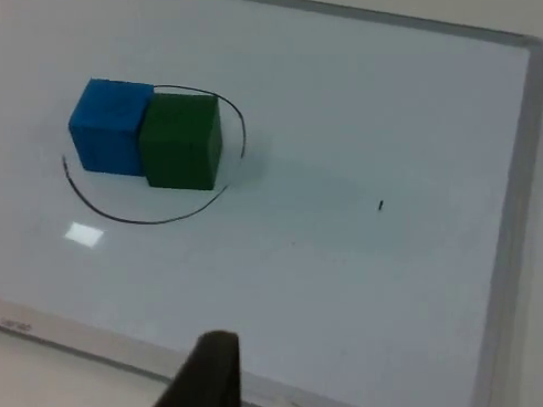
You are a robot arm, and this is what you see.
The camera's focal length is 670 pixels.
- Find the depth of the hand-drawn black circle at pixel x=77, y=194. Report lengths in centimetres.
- 50.0 centimetres
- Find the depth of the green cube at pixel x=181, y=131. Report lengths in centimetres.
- 46.2 centimetres
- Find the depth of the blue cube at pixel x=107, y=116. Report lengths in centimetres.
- 47.4 centimetres
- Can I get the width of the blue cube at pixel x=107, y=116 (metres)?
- 0.050 metres
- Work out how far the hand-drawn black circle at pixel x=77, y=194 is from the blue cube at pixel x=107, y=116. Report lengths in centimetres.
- 6.6 centimetres
